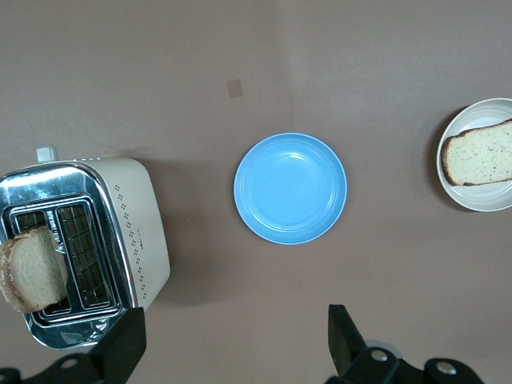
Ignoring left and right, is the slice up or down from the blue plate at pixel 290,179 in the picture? down
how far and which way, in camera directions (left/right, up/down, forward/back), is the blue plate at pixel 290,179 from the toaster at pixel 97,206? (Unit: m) 0.26 m right, then 0.04 m up, then 0.17 m forward
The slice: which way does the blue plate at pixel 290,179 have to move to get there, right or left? left
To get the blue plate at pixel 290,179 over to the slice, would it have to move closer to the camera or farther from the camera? closer
